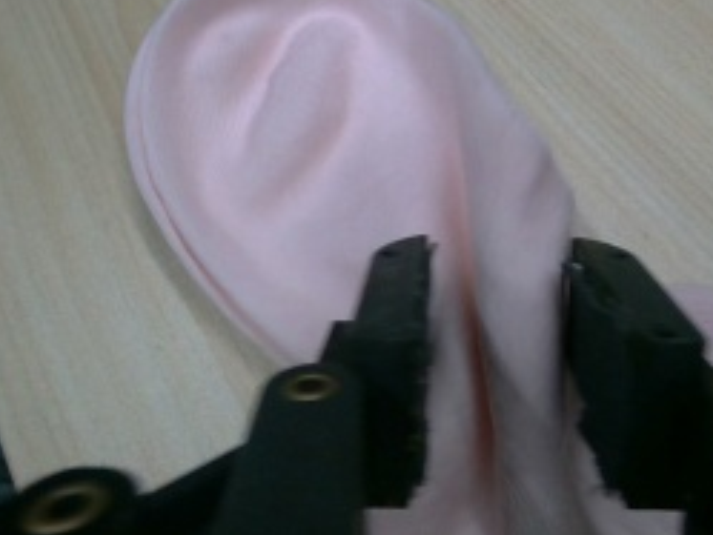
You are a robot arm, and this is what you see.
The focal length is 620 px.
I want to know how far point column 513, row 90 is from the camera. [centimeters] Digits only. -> 14.7
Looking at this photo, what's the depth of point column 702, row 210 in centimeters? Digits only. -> 12.6
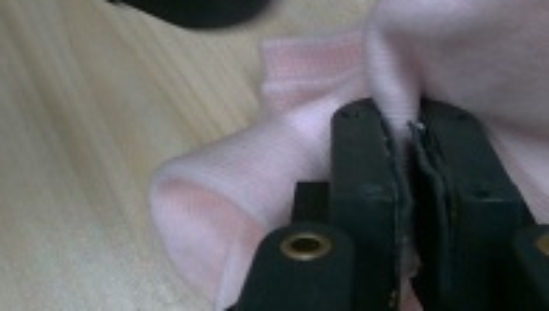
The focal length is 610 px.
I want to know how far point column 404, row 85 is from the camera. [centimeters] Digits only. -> 8.7
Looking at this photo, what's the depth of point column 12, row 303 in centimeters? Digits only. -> 13.9
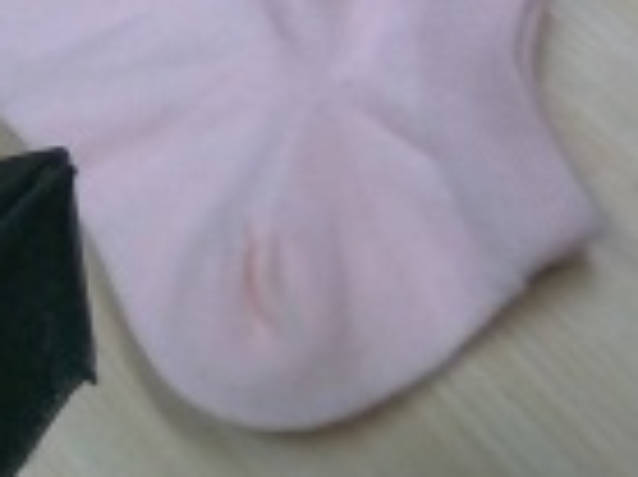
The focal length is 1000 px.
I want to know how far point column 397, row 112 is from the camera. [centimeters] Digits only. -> 18.1
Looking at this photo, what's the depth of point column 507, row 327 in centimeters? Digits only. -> 16.2
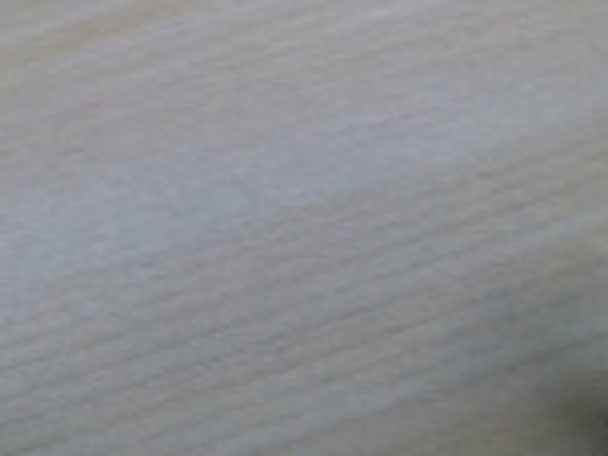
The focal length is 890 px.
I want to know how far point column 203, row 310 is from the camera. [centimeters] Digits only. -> 10.4
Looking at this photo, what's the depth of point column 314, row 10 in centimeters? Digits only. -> 12.6
